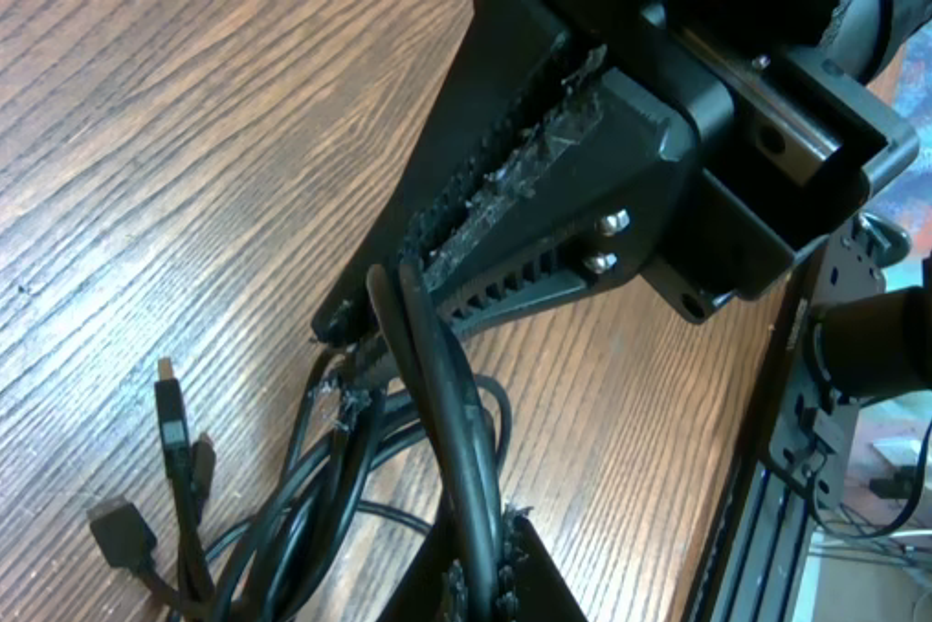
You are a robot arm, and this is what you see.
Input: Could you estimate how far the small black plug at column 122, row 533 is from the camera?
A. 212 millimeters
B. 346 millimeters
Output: A.
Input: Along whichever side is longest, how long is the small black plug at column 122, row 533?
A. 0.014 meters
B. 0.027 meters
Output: B.
